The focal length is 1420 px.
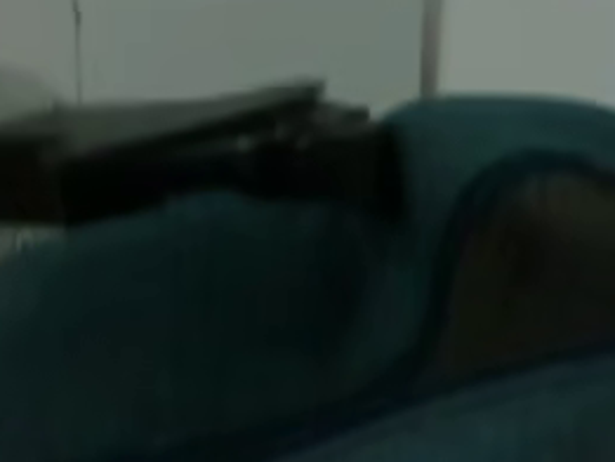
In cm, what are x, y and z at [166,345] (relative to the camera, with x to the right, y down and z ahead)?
(-2.5, 2.0, 24.9)

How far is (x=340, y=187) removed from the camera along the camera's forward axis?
0.293 meters

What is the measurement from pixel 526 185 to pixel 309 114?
0.065 metres

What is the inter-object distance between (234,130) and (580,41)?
763mm

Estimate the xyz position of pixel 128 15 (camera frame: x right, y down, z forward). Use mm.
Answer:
(-180, -216, 1419)

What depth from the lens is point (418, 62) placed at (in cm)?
146.3

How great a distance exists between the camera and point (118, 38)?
56.26 inches

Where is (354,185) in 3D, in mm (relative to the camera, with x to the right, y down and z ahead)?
(10, -9, 292)

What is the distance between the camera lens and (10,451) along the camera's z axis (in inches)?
8.93

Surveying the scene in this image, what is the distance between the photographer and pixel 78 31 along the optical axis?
55.96 inches

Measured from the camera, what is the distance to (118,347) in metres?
0.246

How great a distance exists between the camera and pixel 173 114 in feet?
1.086

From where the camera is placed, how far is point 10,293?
253 millimetres

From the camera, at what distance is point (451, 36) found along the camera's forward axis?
4.400 ft
